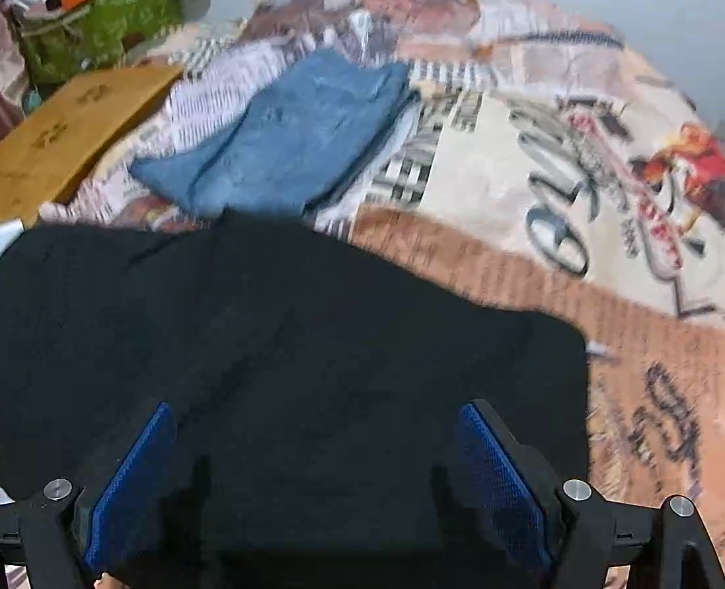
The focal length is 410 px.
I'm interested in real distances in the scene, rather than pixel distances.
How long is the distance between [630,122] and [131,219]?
589mm

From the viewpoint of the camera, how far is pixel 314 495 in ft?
0.493

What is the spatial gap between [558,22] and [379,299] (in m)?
0.580

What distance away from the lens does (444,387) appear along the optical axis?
191mm

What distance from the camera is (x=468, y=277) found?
0.930ft

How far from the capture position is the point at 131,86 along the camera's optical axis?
596 millimetres

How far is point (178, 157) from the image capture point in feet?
1.316

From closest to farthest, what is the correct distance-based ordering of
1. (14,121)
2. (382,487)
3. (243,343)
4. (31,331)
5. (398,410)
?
(382,487) < (398,410) < (243,343) < (31,331) < (14,121)

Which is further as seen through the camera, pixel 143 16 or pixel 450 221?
pixel 143 16

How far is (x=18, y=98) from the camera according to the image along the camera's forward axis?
101.9cm

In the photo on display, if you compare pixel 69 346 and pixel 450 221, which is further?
pixel 450 221

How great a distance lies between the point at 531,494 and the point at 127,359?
0.222m

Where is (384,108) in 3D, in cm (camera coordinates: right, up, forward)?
(2.7, 19.5, 40.0)

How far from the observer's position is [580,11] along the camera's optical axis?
98.7 cm

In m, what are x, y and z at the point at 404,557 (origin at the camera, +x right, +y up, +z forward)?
(0.019, -0.100, 0.132)

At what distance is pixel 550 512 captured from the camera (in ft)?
0.217

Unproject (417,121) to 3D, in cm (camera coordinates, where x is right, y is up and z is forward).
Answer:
(6.1, 18.1, 40.4)

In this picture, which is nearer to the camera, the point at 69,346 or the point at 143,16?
the point at 69,346

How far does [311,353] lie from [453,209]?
6.42 inches

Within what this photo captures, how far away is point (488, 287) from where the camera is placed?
10.93 inches

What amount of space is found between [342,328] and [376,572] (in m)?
0.121

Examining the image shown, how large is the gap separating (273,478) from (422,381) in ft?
0.271

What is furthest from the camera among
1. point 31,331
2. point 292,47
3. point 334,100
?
point 292,47
